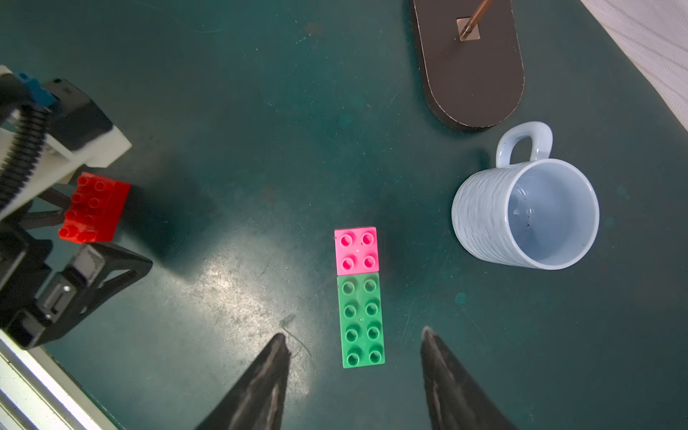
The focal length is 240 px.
Prompt: Is the light blue mug @ (x=529, y=216) leftward or rightward of the gripper?
A) left
B) right
Response: B)

Prompt: Along the line the hand is pointing, how far ahead of the fingertips does the light blue mug @ (x=529, y=216) lie?
A) 19.8 centimeters
B) 33.6 centimeters
C) 11.6 centimeters
D) 6.9 centimeters
Response: A)

